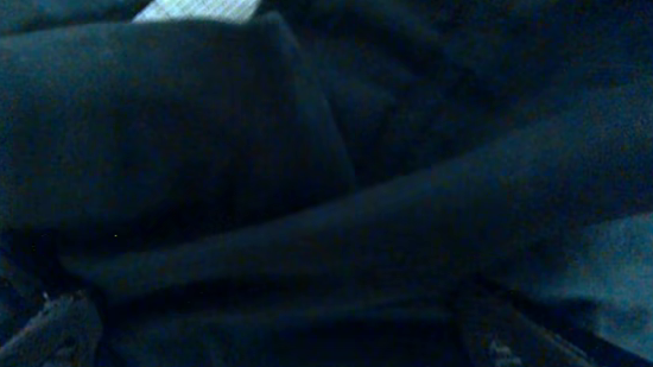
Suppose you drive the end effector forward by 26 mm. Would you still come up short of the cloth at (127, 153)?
No
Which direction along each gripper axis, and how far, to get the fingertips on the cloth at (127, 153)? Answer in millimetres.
Left by 36 mm, up by 33 mm and forward by 13 mm
